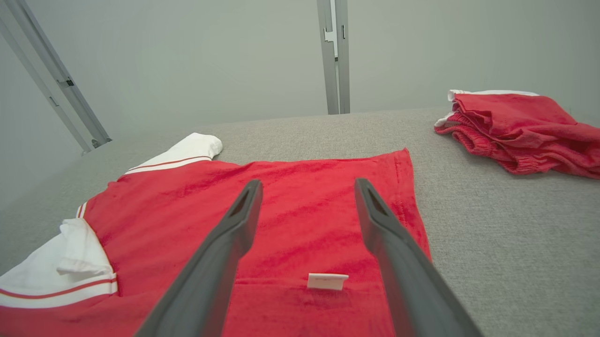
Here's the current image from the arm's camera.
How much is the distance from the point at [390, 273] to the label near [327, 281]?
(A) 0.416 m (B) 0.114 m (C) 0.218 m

B

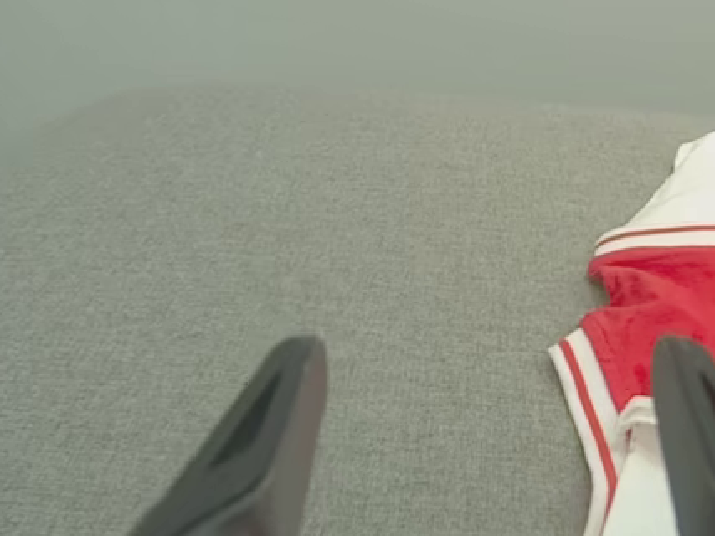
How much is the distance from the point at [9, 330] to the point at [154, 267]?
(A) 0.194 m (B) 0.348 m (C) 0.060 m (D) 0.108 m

C

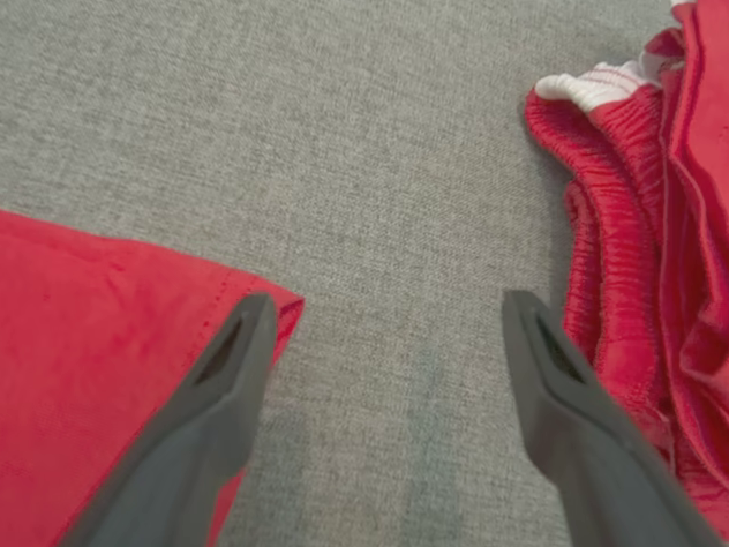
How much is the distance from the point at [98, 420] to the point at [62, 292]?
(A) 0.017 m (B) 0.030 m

B

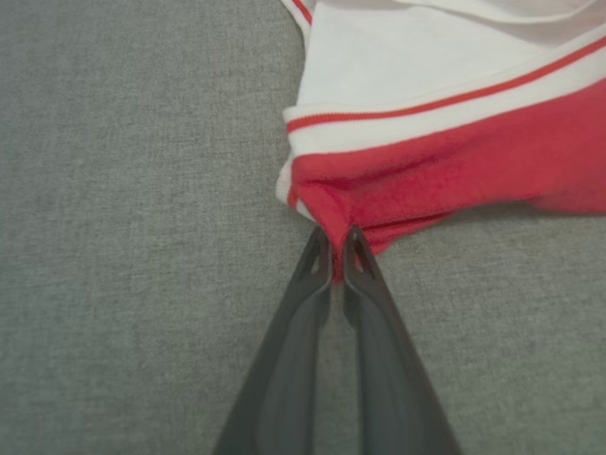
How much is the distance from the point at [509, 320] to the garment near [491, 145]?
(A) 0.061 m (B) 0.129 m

A

